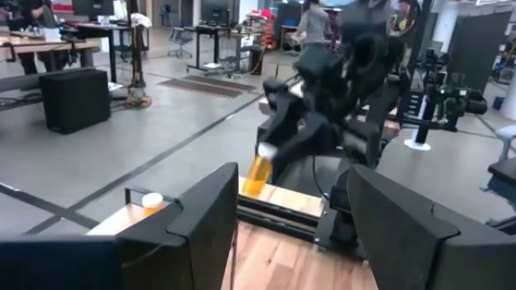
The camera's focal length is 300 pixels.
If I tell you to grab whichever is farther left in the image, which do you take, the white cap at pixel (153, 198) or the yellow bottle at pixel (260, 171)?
The white cap
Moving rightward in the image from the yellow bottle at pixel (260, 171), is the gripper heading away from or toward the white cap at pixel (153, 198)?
Away from
